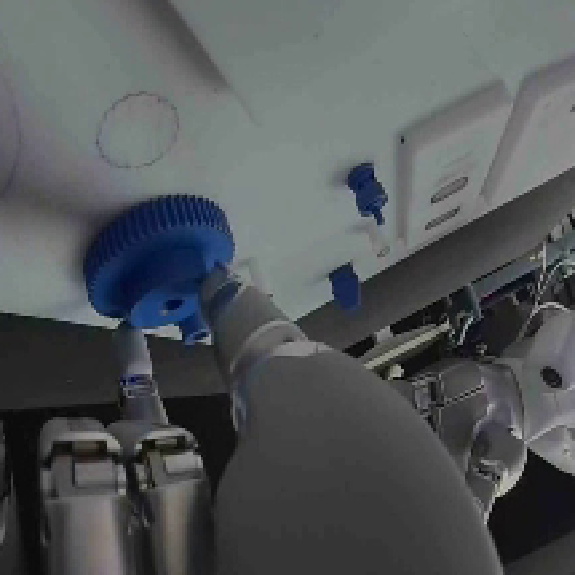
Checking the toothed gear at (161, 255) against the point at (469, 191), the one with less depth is the toothed gear at (161, 255).
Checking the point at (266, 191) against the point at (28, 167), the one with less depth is the point at (28, 167).
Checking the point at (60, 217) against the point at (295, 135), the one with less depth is the point at (60, 217).
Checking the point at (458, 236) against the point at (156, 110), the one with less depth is the point at (156, 110).
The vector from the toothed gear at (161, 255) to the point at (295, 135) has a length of 2.2 inches.
